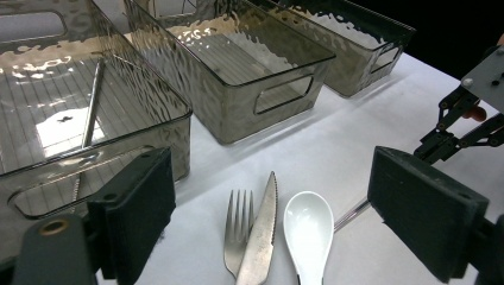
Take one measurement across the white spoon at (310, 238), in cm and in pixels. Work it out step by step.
Physical size ≈ 4.1 cm
Endpoints: (285, 238), (332, 238)
Apparent size = 332 − 285 = 47 px
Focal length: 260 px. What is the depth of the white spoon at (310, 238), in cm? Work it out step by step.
Depth = focal length × physical size / apparent size = 260 × 4.1 / 47 = 22.7 cm
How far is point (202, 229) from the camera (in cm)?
20.8
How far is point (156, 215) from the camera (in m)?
0.081
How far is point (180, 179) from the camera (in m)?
0.236
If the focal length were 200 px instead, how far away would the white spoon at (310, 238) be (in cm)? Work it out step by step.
Depth = focal length × physical size / apparent size = 200 × 4.1 / 47 = 17.4 cm
